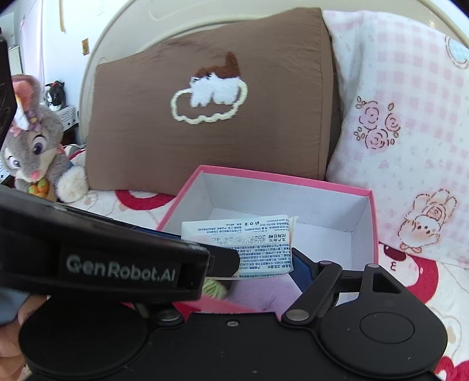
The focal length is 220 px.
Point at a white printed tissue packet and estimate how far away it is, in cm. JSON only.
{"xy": [249, 234], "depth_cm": 13.3}
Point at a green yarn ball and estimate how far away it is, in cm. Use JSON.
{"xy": [213, 287], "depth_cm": 26.6}
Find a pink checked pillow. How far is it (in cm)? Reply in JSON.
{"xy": [404, 123], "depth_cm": 21.7}
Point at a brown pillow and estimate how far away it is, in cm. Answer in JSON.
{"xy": [205, 123], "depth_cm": 34.6}
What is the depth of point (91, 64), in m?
0.585
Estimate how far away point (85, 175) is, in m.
0.516
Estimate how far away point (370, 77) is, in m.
0.218
